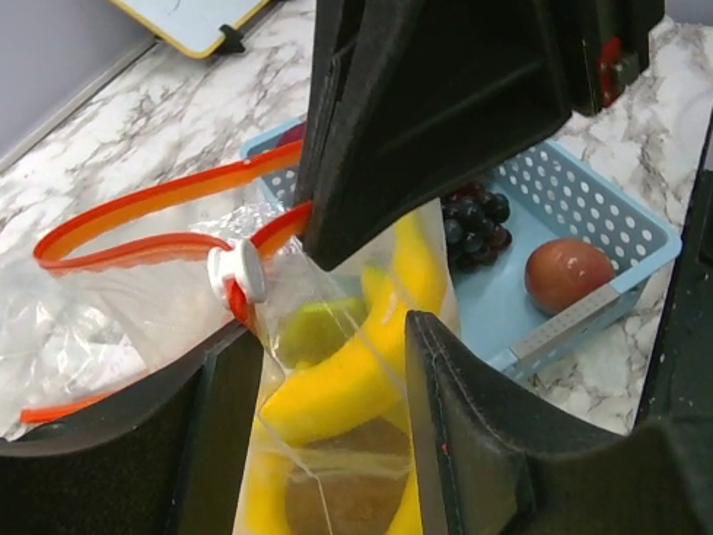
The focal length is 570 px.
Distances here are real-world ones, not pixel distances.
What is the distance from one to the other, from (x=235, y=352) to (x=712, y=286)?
43.7 centimetres

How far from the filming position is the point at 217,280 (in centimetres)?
13.6

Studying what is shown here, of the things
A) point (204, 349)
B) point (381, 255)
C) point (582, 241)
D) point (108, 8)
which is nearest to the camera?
point (204, 349)

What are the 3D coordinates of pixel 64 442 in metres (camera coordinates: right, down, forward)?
(-0.034, 0.020, 0.066)

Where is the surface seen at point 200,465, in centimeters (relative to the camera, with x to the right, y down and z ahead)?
(-2.4, 3.1, 8.9)

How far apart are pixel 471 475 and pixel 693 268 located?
459 mm

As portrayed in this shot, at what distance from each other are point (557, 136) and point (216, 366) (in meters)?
0.534

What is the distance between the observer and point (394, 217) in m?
0.160

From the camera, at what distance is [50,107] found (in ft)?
2.421

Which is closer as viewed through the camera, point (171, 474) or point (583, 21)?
point (171, 474)

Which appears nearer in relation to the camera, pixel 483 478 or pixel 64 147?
pixel 483 478

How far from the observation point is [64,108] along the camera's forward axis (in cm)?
73.5

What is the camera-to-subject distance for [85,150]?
0.668 m

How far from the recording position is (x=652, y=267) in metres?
0.360

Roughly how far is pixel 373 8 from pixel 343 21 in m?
0.014

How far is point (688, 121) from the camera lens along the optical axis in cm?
54.9

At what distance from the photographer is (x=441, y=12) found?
0.129m

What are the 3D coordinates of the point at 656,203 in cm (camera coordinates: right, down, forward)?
(26.3, -5.6, 49.4)

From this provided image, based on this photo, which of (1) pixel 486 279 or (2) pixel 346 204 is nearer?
(2) pixel 346 204

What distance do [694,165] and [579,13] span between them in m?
0.472

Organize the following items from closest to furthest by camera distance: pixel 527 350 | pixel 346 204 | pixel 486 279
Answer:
pixel 346 204 → pixel 527 350 → pixel 486 279

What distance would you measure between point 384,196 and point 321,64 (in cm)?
3.8

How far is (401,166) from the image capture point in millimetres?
152
